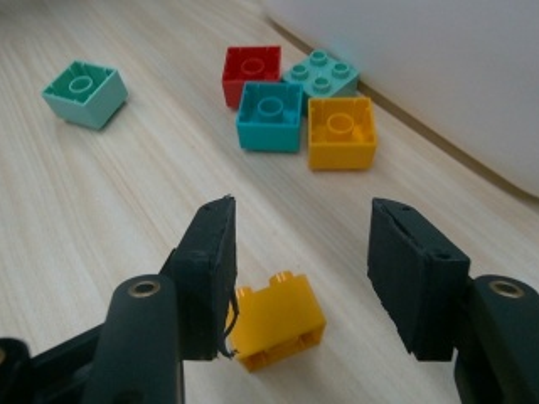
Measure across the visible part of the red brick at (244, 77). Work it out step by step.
True size: about 3.1 cm
Edges: (223, 77), (278, 77)
Size in pixels = 278 - 223 = 55 px
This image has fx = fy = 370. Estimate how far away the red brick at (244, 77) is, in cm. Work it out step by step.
Distance from the camera = focal length * true size / size in pixels = 370 * 3.1 / 55 = 20.9 cm
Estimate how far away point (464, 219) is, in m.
0.171
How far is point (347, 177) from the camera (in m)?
0.188
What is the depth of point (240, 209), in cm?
18.1
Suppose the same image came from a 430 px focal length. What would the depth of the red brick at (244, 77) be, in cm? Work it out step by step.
Distance from the camera = focal length * true size / size in pixels = 430 * 3.1 / 55 = 24.2 cm
